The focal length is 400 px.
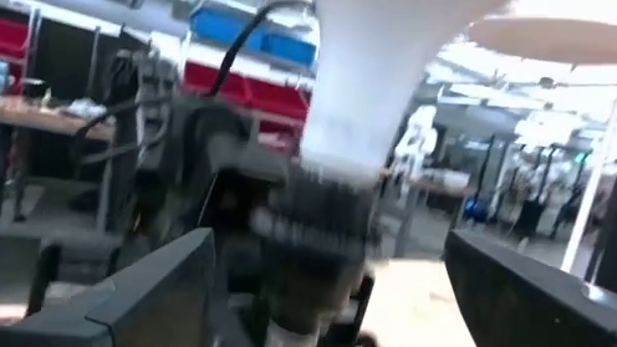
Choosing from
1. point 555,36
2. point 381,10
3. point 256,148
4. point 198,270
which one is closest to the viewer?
point 198,270

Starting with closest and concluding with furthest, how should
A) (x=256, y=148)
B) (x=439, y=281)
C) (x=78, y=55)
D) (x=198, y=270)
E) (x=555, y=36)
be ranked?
(x=198, y=270) < (x=256, y=148) < (x=555, y=36) < (x=439, y=281) < (x=78, y=55)

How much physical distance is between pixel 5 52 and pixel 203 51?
5.058ft

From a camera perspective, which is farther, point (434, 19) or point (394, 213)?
point (394, 213)

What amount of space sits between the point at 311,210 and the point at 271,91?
339.0 cm

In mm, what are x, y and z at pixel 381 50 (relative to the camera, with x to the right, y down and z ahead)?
(24, -41, 135)

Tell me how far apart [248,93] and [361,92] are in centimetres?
329.8

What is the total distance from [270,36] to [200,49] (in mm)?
585

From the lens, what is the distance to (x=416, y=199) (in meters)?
3.421

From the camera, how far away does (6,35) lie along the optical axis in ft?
10.141

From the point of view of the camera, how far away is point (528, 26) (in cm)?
84.8

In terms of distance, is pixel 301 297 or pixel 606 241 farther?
pixel 606 241

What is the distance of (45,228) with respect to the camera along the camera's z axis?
6.755ft

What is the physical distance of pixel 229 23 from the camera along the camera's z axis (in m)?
3.181

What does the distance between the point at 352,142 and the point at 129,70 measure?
39.2cm

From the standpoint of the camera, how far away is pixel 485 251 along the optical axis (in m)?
0.090

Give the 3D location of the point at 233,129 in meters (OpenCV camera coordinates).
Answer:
(-0.053, -0.031, 0.282)

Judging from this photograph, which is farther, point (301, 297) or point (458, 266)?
point (301, 297)

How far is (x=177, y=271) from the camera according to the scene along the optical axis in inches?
3.09

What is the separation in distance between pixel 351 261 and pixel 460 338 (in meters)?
0.793

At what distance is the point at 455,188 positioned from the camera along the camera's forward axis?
3.545 m

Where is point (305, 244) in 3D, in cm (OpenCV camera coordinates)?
(-0.1, 2.4, 13.6)

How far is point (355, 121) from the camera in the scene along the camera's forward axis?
13.9cm
